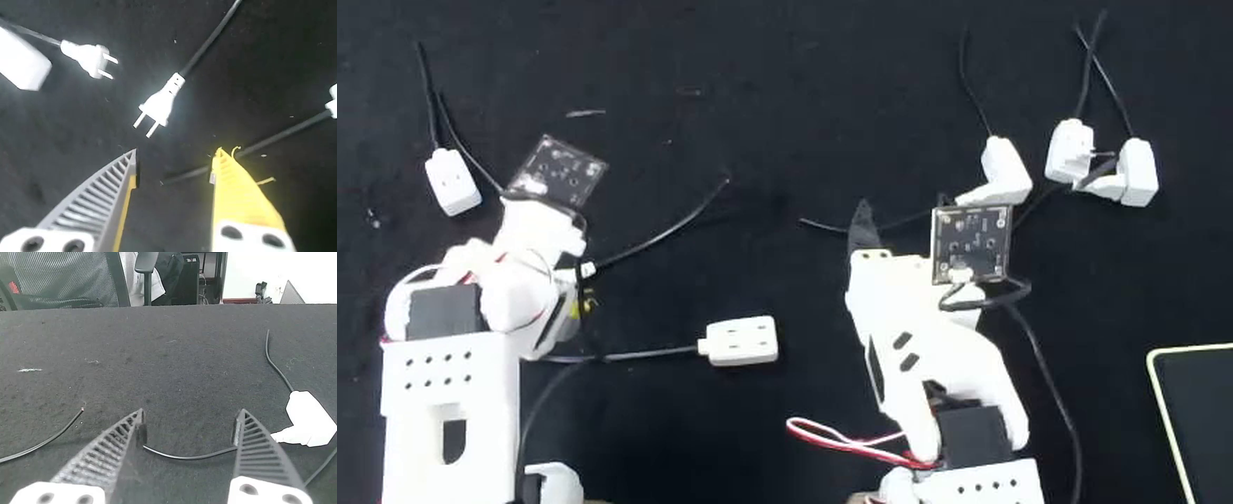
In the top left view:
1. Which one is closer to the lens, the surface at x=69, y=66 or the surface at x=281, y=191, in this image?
surface at x=281, y=191
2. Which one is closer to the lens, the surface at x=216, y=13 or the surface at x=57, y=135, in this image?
surface at x=216, y=13
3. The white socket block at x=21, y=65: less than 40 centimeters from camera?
Yes
